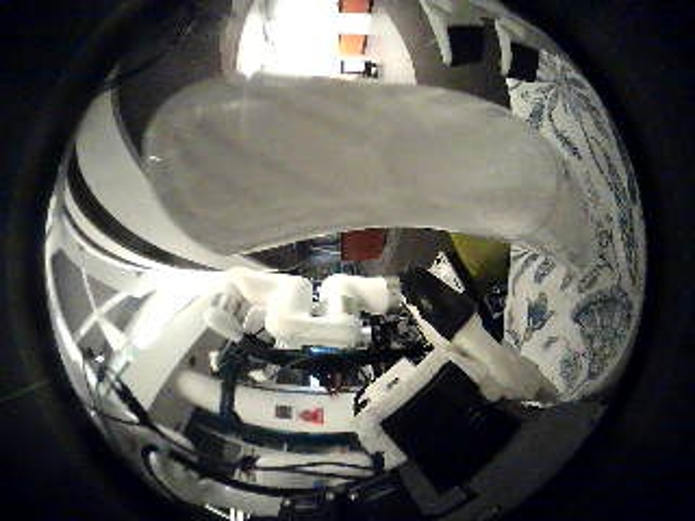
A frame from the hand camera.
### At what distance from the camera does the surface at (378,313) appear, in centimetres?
Approx. 38.2 centimetres.

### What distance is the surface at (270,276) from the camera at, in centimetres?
Approx. 36.0 centimetres.

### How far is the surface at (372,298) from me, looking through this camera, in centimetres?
Approx. 37.1 centimetres.

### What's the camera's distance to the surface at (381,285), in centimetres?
Approx. 37.8 centimetres.

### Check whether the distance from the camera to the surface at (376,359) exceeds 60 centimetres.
No.

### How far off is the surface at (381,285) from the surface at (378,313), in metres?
Approx. 0.070 metres.

